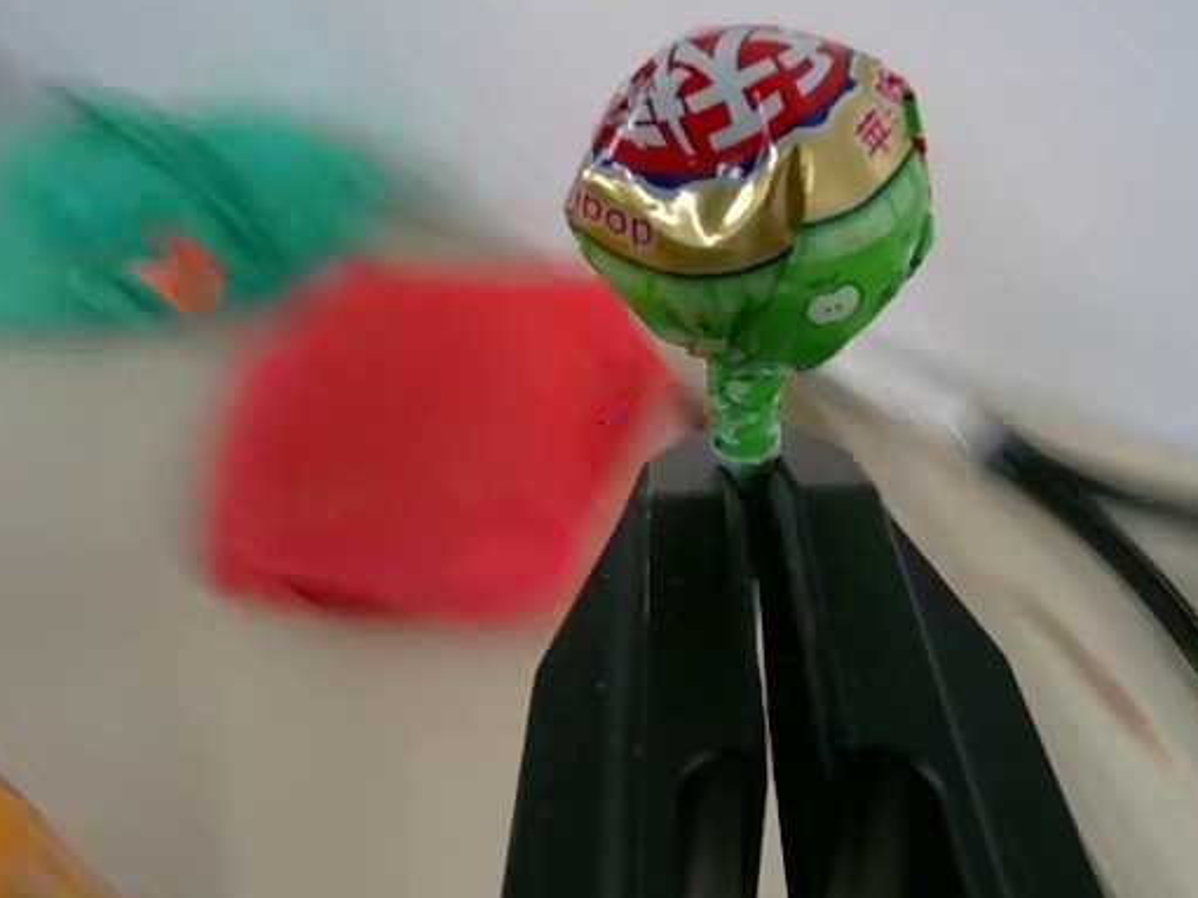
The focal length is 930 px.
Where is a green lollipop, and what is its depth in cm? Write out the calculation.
Position in the image: (751, 202)
Edge pixels: (652, 330), (864, 53)
Size in pixels = √((864 - 652)² + (330 - 53)²) = 349 px
Real size ≈ 3.0 cm
Depth = focal length · real size / size in pixels = 930 · 3.0 / 349 = 8.0 cm
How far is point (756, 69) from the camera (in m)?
0.08
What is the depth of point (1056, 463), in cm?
52.9
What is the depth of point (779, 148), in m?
0.07
